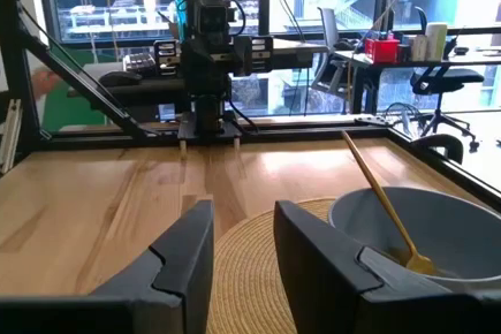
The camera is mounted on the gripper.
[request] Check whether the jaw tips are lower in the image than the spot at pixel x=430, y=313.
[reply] No
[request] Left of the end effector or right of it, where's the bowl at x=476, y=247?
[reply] Right
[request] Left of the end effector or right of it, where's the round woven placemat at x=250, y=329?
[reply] Right
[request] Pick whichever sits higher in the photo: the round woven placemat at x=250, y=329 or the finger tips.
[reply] The finger tips
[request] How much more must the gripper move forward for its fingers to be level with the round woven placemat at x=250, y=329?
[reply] ~140mm
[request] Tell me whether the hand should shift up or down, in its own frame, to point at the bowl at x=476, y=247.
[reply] Down
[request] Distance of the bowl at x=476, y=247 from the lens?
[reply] ~338mm
